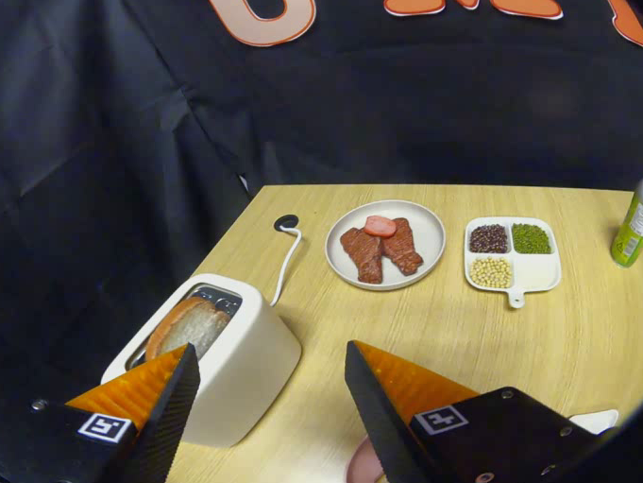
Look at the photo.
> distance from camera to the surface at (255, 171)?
40.6 inches
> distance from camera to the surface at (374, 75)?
22.9 inches
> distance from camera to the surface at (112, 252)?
29.5 inches
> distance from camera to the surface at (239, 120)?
35.3 inches
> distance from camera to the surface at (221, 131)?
35.2 inches
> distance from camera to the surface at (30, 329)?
20.1 inches
